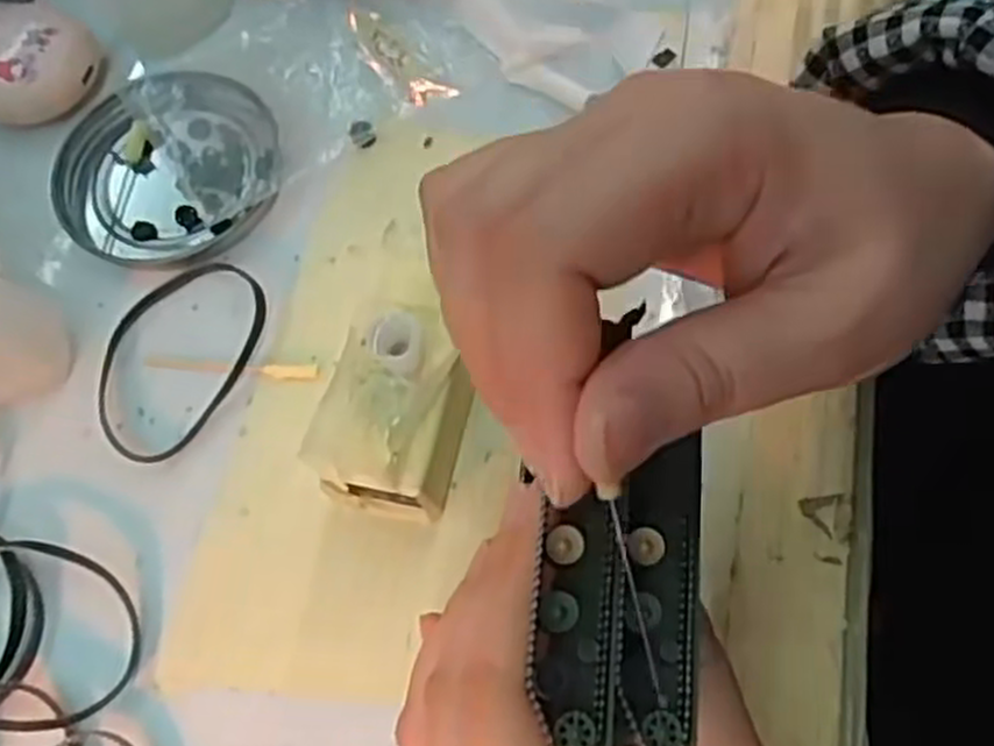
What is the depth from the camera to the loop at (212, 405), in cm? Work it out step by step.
Edges: (242, 268), (109, 445)
Actual size across the view ≈ 7.4 cm
Size in pixels = √((242 - 109)² + (445 - 268)²) = 221 px
Focal length ≈ 920 px
Distance from the camera = focal length × actual size / size in pixels = 920 × 7.4 / 221 = 30.8 cm
